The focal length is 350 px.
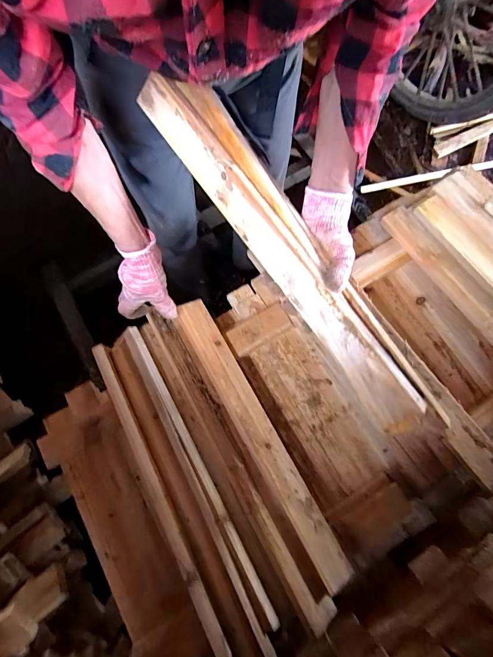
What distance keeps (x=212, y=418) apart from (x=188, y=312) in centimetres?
18.8

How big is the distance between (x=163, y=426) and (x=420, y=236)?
0.59 metres

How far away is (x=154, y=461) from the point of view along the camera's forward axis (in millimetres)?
544

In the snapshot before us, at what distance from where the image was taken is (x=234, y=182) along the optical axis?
0.44 metres

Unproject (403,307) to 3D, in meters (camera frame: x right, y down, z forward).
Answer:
(0.312, -0.042, 0.710)

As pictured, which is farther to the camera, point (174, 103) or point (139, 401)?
point (139, 401)

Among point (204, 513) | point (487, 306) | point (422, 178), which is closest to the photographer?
point (204, 513)

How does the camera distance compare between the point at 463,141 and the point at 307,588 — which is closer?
the point at 307,588

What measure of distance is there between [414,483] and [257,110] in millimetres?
657

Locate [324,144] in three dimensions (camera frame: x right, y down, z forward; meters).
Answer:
(0.093, -0.221, 0.425)

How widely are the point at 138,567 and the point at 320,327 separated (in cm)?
50.6

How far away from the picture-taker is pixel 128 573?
1.884 ft

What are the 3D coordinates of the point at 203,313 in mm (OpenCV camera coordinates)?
(-78, -26, 625)

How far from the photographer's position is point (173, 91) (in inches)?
17.27

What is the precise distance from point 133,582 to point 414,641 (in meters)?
0.42

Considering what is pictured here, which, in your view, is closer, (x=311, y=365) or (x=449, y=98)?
(x=311, y=365)

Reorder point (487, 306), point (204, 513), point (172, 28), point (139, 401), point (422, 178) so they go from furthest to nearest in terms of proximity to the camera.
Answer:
point (422, 178), point (487, 306), point (139, 401), point (204, 513), point (172, 28)

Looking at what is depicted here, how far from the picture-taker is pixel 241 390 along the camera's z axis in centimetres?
59.3

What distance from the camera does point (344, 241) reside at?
0.45 m

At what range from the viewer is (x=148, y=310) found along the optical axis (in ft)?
2.00

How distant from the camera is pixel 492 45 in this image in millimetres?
1414

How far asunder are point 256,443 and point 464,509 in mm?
339

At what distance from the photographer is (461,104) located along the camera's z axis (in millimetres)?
1235
